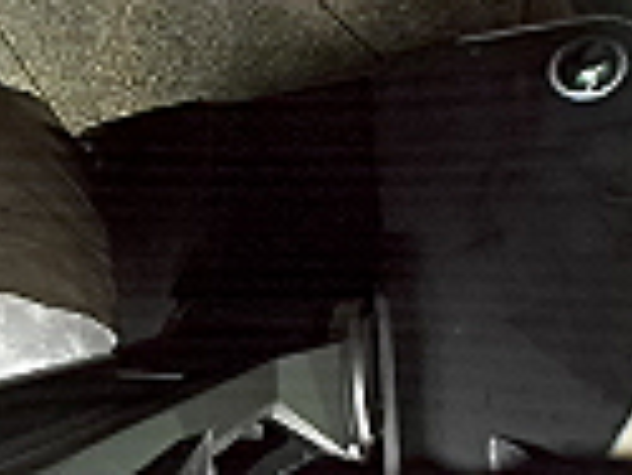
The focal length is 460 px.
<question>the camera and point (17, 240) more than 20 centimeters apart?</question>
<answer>Yes</answer>
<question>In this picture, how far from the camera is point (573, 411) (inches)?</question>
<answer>13.9 inches</answer>
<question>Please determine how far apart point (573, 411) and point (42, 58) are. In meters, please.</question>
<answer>1.052 meters</answer>
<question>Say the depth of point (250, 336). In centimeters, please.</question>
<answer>33.9 centimeters</answer>
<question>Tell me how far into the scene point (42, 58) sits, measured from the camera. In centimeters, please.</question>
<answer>89.8 centimeters</answer>
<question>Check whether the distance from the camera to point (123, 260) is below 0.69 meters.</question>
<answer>Yes</answer>
